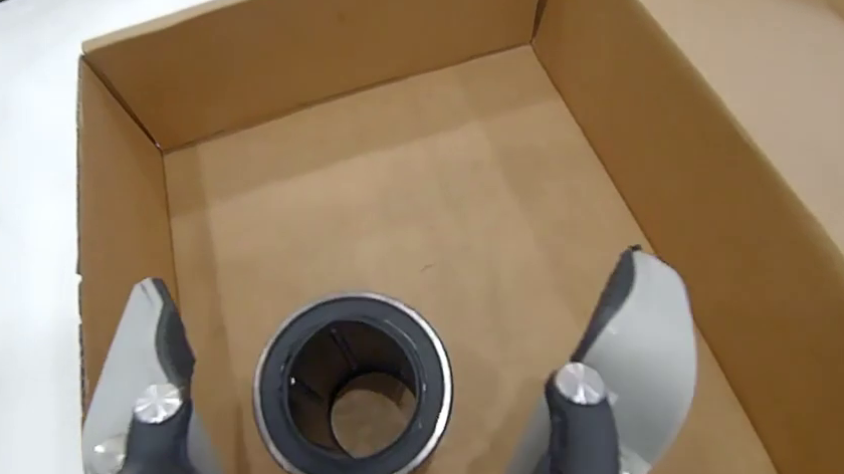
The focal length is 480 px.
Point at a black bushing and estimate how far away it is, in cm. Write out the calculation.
Position in the image: (283, 407)
Endpoints: (253, 394), (452, 394)
Size in the image = 452 - 253 = 199 px
Actual size ≈ 4.9 cm
Distance = focal length · actual size / size in the image = 480 · 4.9 / 199 = 11.8 cm
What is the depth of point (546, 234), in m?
0.200
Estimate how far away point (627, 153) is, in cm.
19.0
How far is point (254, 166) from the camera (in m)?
0.232
